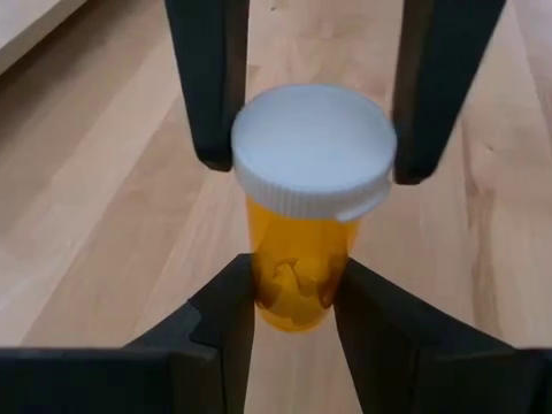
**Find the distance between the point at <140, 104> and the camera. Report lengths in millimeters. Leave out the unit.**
258

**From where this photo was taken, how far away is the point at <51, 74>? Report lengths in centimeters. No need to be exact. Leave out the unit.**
29

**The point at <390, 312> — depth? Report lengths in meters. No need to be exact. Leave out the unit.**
0.07

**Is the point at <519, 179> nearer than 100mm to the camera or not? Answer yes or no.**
No.

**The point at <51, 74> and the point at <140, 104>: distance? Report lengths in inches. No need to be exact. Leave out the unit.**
4

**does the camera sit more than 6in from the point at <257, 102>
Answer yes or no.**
No.

